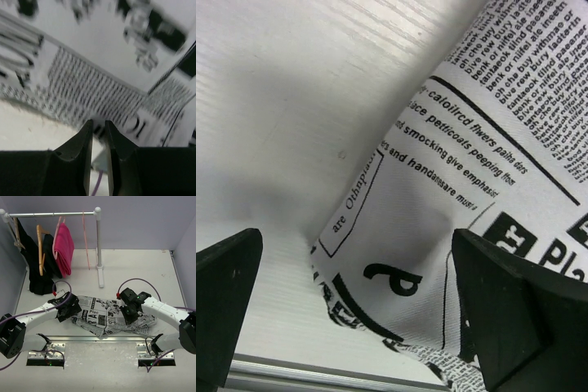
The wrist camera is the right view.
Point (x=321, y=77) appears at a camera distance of 6in.
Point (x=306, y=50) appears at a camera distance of 5in.
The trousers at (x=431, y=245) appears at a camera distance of 6in.
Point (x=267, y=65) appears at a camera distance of 5in.
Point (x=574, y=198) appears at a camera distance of 7in.
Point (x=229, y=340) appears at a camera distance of 4in.
